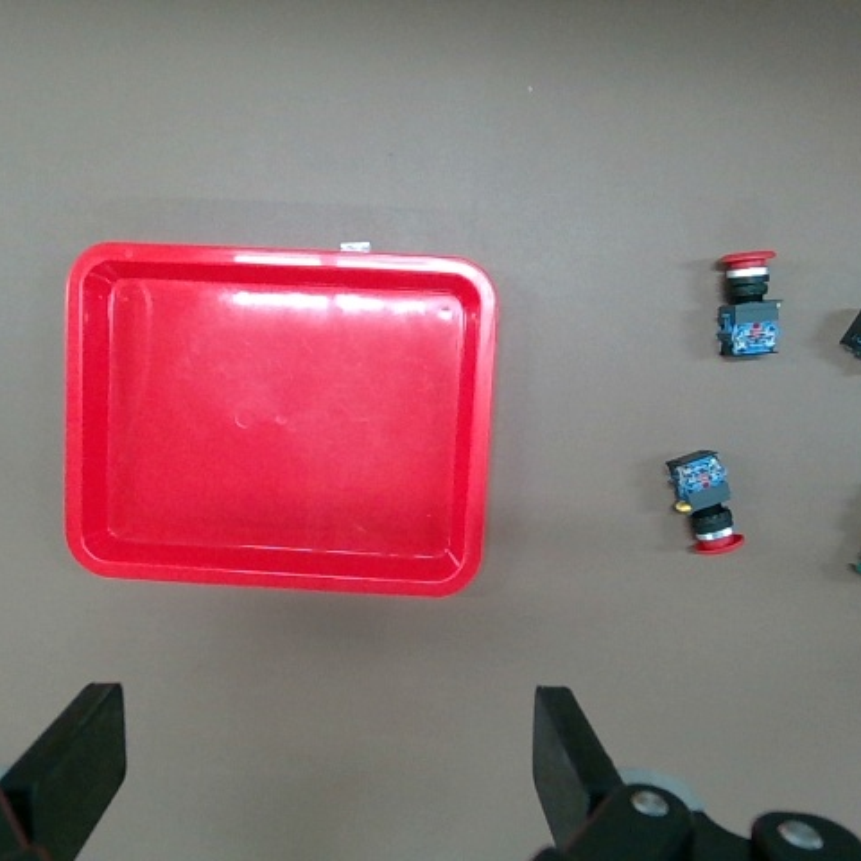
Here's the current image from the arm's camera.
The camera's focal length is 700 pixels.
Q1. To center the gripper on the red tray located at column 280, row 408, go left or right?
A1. left

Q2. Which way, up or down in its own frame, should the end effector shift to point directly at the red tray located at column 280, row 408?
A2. up

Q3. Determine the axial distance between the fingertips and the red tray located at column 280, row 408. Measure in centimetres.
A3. 40.7

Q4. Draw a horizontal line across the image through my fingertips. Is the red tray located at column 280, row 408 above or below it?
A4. above

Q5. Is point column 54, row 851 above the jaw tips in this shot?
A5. no

